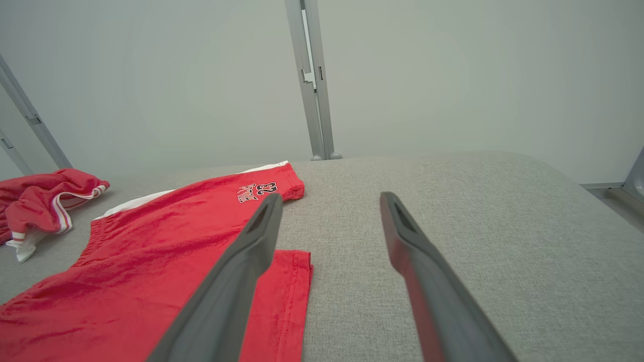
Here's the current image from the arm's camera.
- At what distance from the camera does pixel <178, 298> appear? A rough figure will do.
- Approx. 22 cm.
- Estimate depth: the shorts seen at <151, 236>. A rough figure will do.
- Approx. 29 cm.
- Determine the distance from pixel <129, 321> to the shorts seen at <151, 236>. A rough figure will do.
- Approx. 10 cm.
